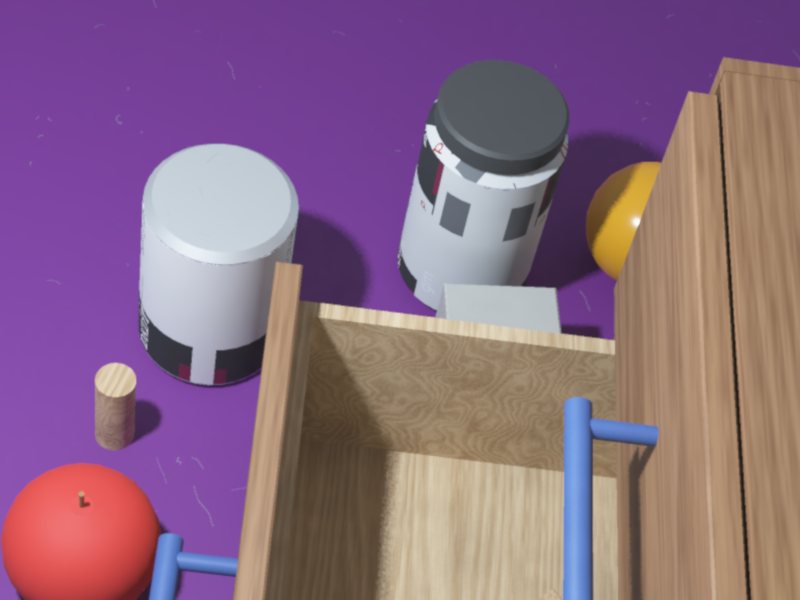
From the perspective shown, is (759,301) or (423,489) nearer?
(759,301)

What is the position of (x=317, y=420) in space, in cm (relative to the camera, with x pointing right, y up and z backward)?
(-4.0, -5.9, -91.8)

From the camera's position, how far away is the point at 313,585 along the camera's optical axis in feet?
2.909

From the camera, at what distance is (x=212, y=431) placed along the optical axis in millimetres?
941

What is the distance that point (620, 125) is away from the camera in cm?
110.4

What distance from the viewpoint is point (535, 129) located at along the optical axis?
0.911m

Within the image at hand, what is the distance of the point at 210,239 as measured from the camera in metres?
0.874

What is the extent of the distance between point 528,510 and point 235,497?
145 mm

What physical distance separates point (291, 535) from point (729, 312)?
0.308m

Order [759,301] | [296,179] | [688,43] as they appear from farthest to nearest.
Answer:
[688,43]
[296,179]
[759,301]

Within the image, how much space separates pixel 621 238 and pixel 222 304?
8.84 inches

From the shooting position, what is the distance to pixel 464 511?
92.2 centimetres

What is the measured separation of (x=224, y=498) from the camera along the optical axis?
0.920 meters

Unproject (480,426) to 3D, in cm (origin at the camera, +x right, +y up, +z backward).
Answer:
(3.9, -6.2, -91.4)

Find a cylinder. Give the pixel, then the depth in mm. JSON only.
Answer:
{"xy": [115, 406], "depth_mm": 896}

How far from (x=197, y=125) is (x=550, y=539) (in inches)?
12.59

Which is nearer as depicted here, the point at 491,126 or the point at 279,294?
the point at 279,294

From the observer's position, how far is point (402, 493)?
92.3 centimetres
